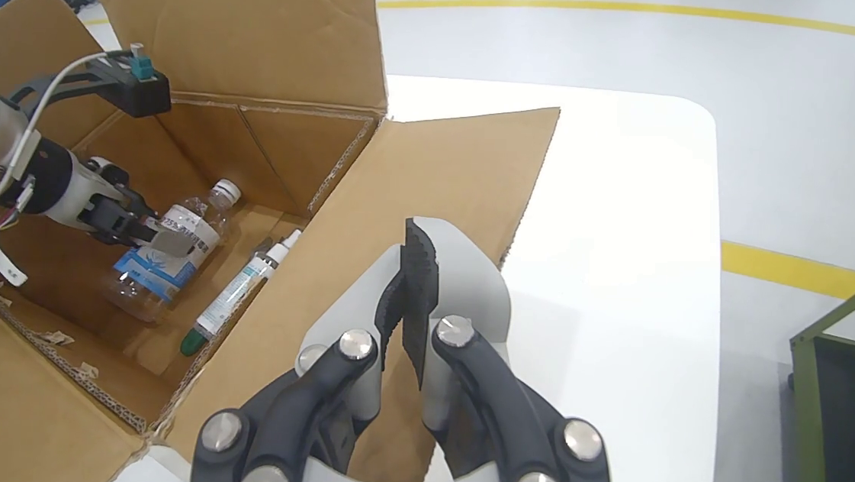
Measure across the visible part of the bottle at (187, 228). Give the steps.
Physical size ≈ 17.8 cm
Edges: (122, 309), (228, 180)
Size in pixels = √((228 - 122)² + (309 - 180)²) = 167 px
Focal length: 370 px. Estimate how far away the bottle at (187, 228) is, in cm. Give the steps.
Distance from the camera = focal length × physical size / size in pixels = 370 × 17.8 / 167 = 39.4 cm
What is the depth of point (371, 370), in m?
0.083
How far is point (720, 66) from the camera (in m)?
1.400
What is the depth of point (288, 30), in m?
0.258
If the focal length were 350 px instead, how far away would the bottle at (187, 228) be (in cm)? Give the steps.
Distance from the camera = focal length × physical size / size in pixels = 350 × 17.8 / 167 = 37.3 cm
